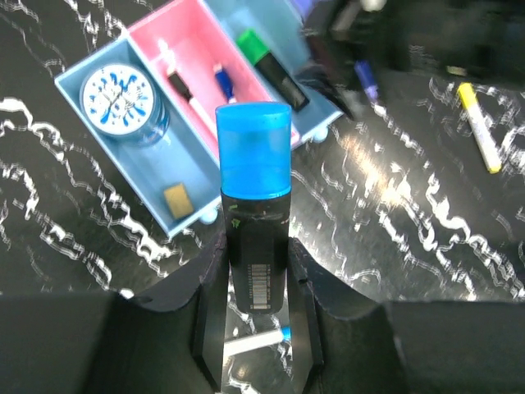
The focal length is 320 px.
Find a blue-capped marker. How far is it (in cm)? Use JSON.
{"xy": [254, 130], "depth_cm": 10.3}
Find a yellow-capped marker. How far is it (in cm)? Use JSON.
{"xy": [487, 147], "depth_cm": 42.0}
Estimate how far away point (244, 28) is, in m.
0.369
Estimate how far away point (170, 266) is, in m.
0.351
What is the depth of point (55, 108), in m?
0.334
